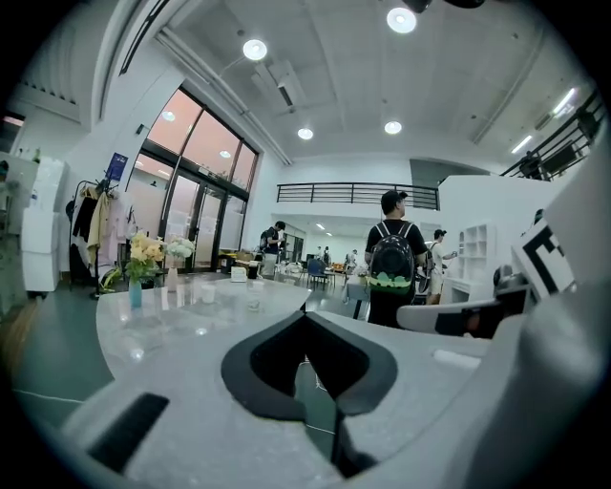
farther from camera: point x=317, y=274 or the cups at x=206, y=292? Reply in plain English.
That's point x=317, y=274.
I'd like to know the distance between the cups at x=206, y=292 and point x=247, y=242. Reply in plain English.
My estimate is 4.40 meters.
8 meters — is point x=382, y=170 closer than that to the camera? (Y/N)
Y
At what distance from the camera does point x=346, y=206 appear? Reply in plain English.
It's 5.00 meters away.
